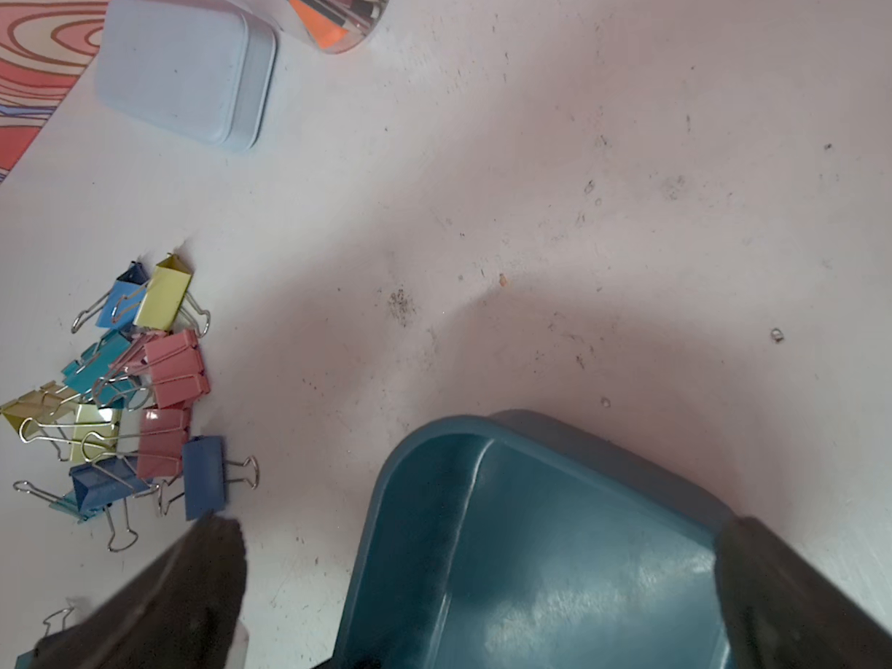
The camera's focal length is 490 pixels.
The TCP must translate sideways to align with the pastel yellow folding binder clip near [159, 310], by 10.7 inches to the left.
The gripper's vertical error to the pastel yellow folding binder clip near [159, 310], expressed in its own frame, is 4.7 inches down.
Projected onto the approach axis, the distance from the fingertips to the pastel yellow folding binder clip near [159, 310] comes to 11.0 inches.
